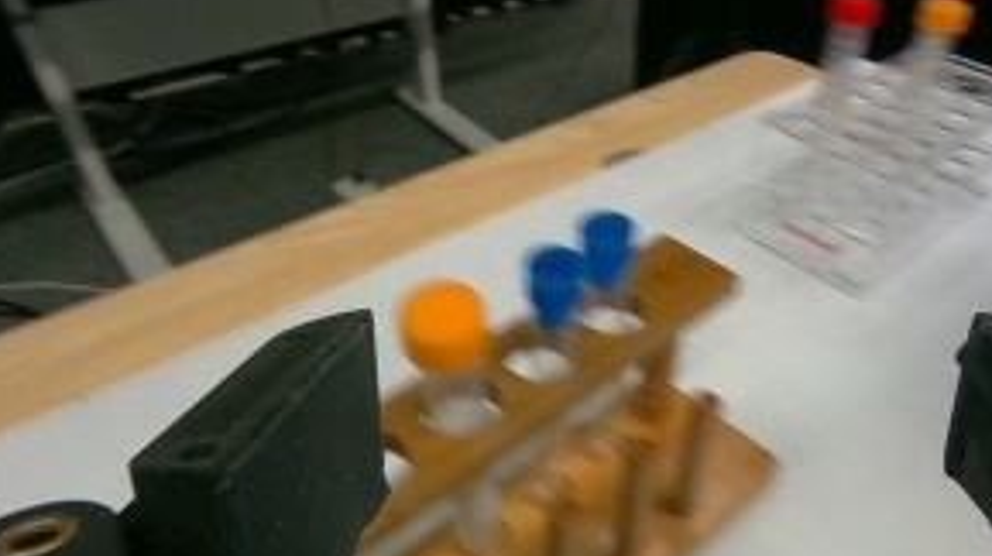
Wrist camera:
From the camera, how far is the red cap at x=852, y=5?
Roughly 35.3 centimeters
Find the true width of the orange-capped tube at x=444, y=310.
Roughly 1.6 centimeters
